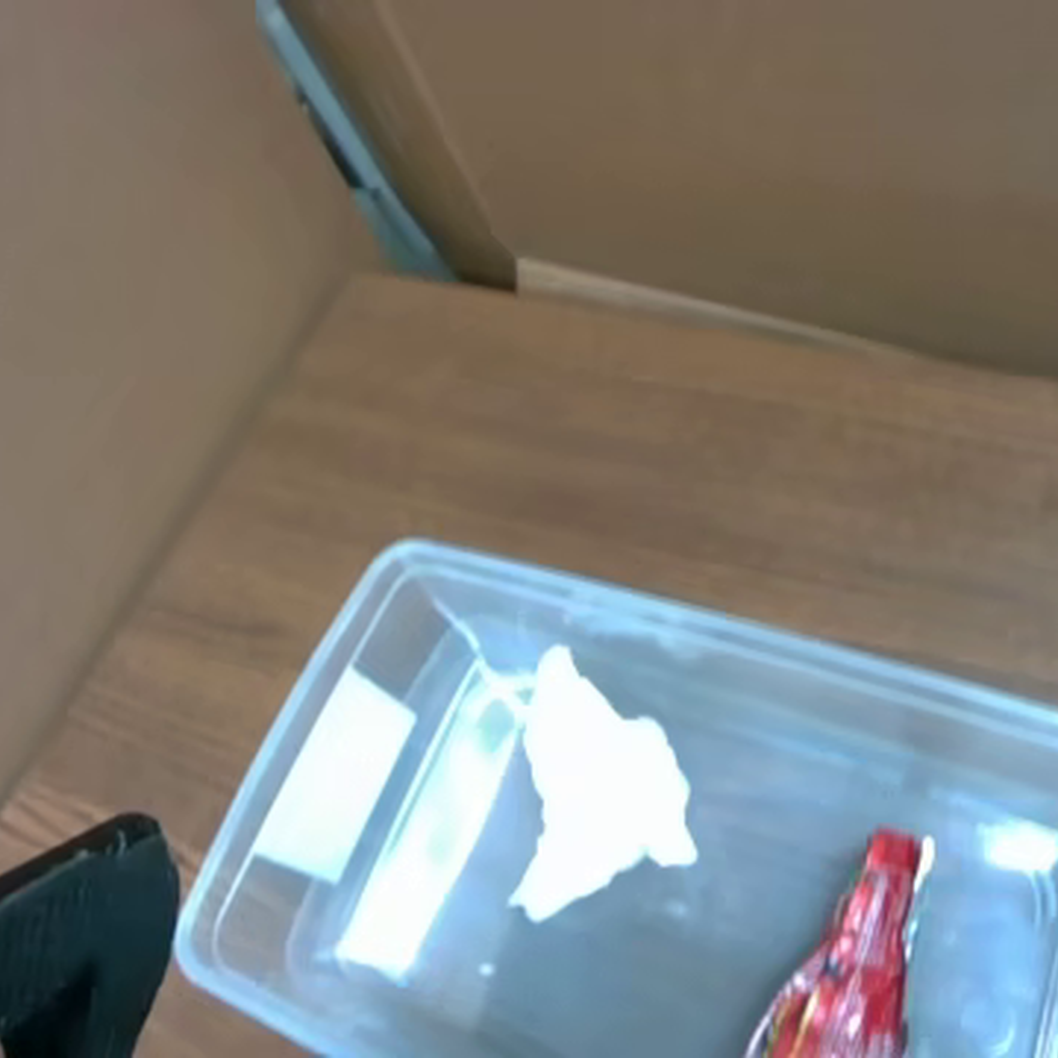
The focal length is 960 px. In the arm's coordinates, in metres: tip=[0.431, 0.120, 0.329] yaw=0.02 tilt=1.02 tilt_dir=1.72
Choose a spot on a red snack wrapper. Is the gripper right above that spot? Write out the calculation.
Red snack wrapper: at (839, 1012)
Going straight down, the gripper lands at: (802, 1054)
Offset right in the image ≈ 0.016 m
Offset up in the image ≈ 0.013 m
Image right, in the arm's axes = (cos(yaw), sin(yaw)) = (cos(0.02), sin(0.02)) = (1.000, 0.020)
Image up, in the arm's axes = (-sin(yaw), cos(yaw)) = (-0.020, 1.000)
Move = offset right × image right + offset up × image up = 0.016 × (1.000, 0.020) + 0.013 × (-0.020, 1.000) = (0.016, 0.013) m
Target = tip + move = (0.431, 0.120) + (0.016, 0.013) = (0.447, 0.133) m
Distance to move = √(0.016² + 0.013²) = 0.021 m
Lined up (within 0.02 m)? 0.021 ≥ 0.02, so no
